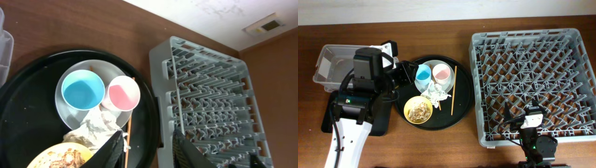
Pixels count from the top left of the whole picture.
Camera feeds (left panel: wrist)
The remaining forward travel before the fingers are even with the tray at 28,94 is 19.2 cm.
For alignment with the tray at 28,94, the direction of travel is left.
